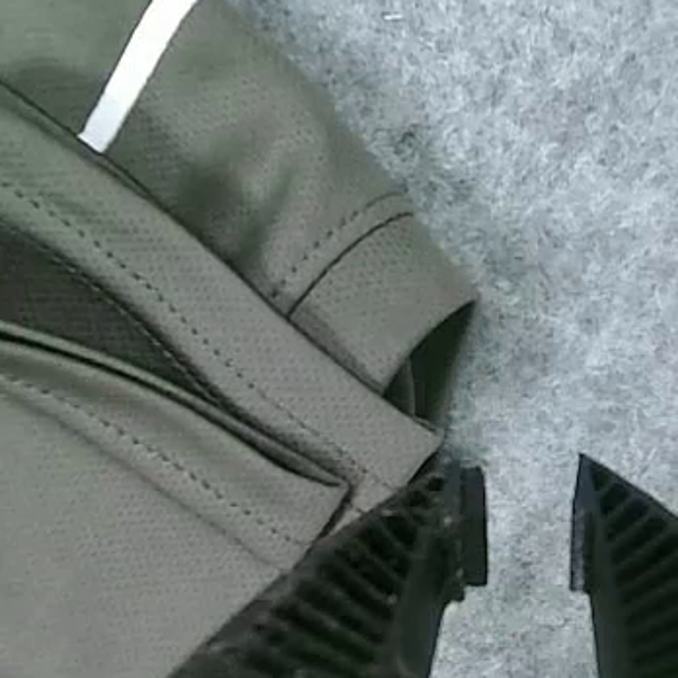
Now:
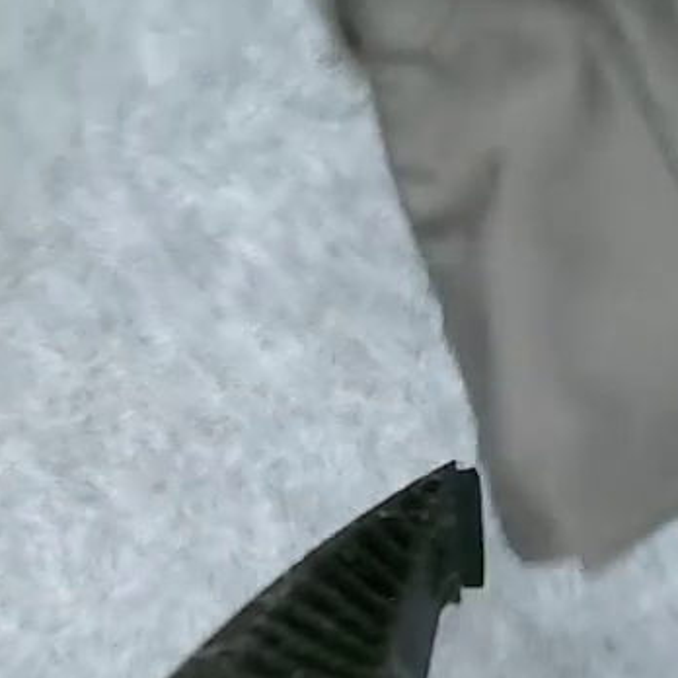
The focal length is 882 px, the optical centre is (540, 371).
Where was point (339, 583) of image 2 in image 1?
on the gripper
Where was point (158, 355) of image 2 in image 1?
out of view
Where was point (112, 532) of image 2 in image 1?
out of view
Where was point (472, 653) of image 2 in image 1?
out of view
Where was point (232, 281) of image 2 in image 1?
out of view
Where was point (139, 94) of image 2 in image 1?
out of view
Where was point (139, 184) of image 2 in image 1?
out of view
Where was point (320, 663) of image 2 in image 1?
on the gripper
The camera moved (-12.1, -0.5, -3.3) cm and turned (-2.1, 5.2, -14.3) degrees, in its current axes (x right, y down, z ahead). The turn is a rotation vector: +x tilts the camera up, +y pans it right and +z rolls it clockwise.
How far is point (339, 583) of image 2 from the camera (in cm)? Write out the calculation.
Match in image 1: it moves with the camera, so can't triangulate
Estimated depth ≈ 10.5 cm
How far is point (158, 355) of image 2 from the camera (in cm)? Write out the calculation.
Match in image 1: out of view, so can't triangulate
Estimated depth ≈ 21.1 cm
